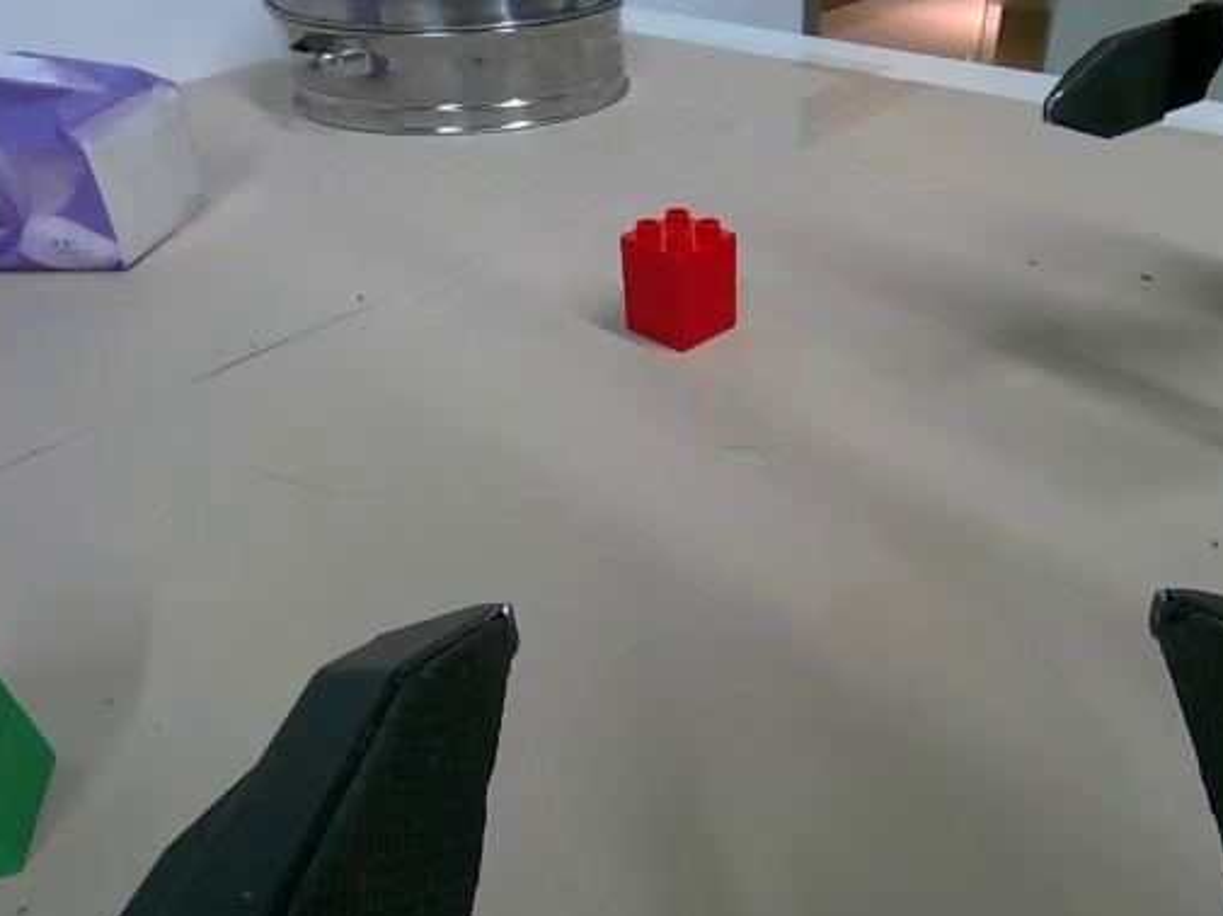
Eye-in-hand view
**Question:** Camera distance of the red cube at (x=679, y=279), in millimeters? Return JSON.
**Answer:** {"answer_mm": 331}

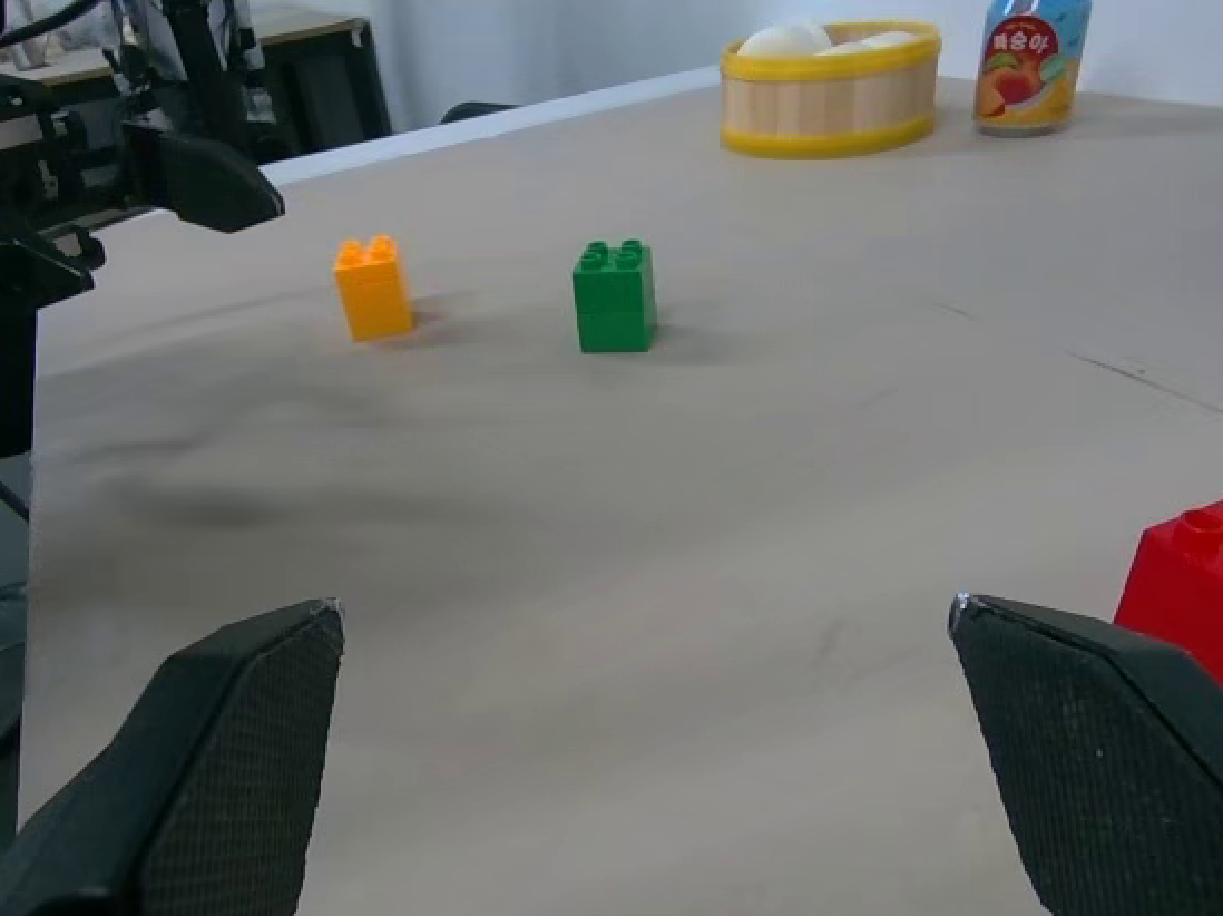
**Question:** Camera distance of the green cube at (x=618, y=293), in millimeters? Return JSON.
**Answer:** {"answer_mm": 374}

